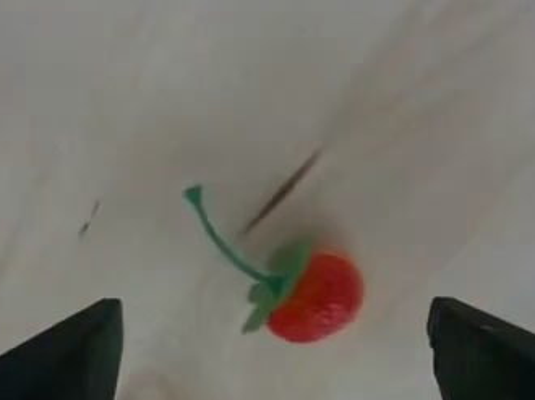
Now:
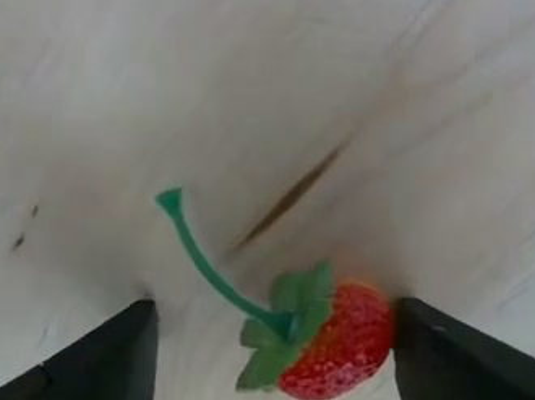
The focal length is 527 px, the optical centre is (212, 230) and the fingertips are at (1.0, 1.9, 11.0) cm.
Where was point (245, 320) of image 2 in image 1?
[251, 283]
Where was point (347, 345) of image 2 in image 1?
[322, 297]
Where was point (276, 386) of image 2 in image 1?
[270, 330]
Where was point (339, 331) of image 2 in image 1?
[315, 287]
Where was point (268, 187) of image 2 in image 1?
[266, 183]
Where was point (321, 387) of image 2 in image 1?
[305, 331]
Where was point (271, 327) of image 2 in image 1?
[269, 286]
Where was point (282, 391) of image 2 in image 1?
[275, 334]
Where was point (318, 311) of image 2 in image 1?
[302, 272]
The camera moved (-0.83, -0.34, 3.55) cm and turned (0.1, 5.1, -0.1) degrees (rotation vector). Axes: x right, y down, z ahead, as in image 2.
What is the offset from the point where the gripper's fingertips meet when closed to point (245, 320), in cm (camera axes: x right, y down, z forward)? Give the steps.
Same point in image 1: (251, 283)
Lens distortion: small
With the camera's turn undone = (251, 283) rotated by (-0.1, -5.1, 0.1) degrees = (204, 284)
Parallax in x = 204 - 245 = -41 px
Pixels from centre = 204 - 212 = -8 px
Depth = (focal length * move right - pixels from centre * move ahead) / parallax = (527 * (-0.83) - (-8) * 3.55) / (-41) = (-437.41 - (-28.4)) / (-41) = -409.01 / (-41) = 10.0 cm
Right of the camera = (x - centre x) * depth / focal length = (245 - 212) * 10.0 / 527 = 0.6 cm
Down from the camera = (y - centre y) * depth / focal length = (320 - 230) * 10.0 / 527 = 1.7 cm
From the fingertips = (right, down, depth) - fingertips = (0.6, 1.7, 10.0) - (1.0, 1.9, 11.0) = (-0.4, -0.2, -1.0) cm
Between the fingers? yes
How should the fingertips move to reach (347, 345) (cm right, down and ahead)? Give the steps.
Same point in image 1: (322, 297)
Lens distortion: small
With the camera's turn undone = (322, 297) rotated by (-0.1, -5.1, 0.1) degrees = (274, 297)
Parallax in x = 274 - 347 = -73 px
Pixels from centre = 274 - 212 = 62 px
Depth = (focal length * move right - pixels from centre * move ahead) / parallax = (527 * (-0.83) - 62 * 3.55) / (-73) = (-437.41 - 220.1) / (-73) = -657.51 / (-73) = 9.0 cm
Right of the camera = (x - centre x) * depth / focal length = (347 - 212) * 9.0 / 527 = 2.3 cm
Down from the camera = (y - centre y) * depth / focal length = (345 - 230) * 9.0 / 527 = 2.0 cm
From the fingertips = (right, down, depth) - fingertips = (2.3, 2.0, 9.0) - (1.0, 1.9, 11.0) = (1.3, 0.1, -2.0) cm
Between the fingers? yes
